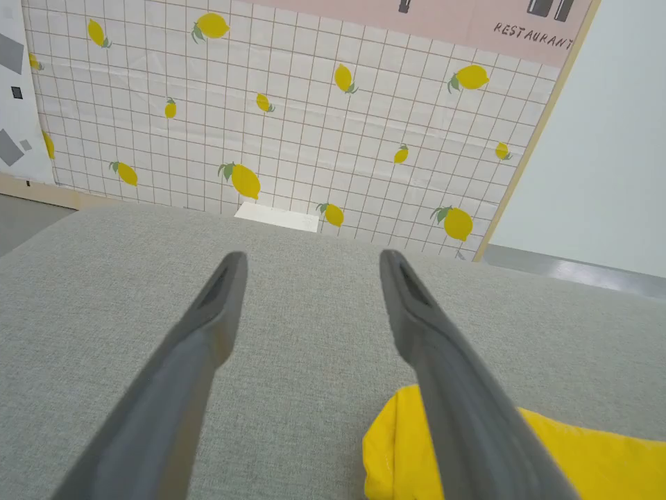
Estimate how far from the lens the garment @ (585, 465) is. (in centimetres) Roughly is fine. It's about 21 cm away.
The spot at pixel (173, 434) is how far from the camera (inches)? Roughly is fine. 2 in or so.
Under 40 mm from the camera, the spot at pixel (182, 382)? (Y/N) N
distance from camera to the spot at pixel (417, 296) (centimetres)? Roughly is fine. Roughly 9 cm.
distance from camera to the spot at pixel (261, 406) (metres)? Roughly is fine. That's 0.22 m.
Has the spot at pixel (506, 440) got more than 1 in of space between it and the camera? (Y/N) Y
